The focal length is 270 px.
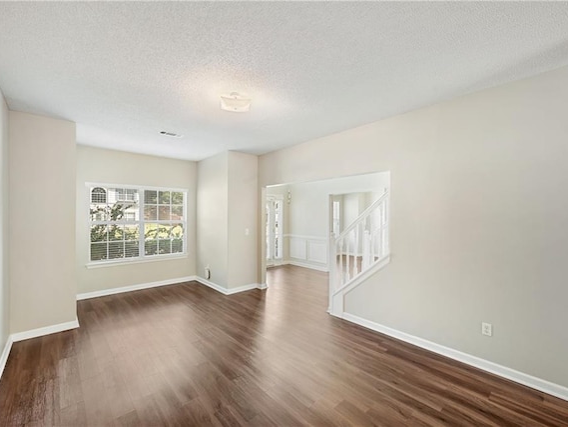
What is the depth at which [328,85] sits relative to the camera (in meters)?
2.50

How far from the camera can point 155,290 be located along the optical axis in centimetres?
531

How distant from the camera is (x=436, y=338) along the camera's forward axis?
9.35ft

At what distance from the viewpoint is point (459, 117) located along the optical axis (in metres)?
2.71

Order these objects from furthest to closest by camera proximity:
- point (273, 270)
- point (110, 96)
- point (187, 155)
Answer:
1. point (273, 270)
2. point (187, 155)
3. point (110, 96)

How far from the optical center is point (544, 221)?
2.21 meters

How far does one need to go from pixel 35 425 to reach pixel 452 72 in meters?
4.11

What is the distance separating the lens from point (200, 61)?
213 centimetres

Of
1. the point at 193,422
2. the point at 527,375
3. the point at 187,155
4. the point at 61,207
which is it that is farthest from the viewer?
the point at 187,155

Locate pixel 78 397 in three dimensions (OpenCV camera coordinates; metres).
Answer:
(-1.63, 1.46, 2.22)

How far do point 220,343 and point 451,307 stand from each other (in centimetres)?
253

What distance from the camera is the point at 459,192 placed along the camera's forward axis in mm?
2699

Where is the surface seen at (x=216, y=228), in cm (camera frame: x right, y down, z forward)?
(-133, 30, 540)

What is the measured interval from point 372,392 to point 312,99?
108 inches

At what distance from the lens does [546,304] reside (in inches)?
86.6

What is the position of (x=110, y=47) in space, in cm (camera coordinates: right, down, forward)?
(-123, -118, 197)

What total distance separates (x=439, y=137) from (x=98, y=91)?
3.48 metres

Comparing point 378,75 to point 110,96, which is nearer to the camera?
point 378,75

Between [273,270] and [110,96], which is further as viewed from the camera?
[273,270]

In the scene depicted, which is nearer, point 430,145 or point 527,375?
point 527,375

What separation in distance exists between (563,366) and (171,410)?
3088mm

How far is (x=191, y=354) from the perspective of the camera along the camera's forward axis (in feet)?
9.44

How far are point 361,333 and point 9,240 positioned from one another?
166 inches
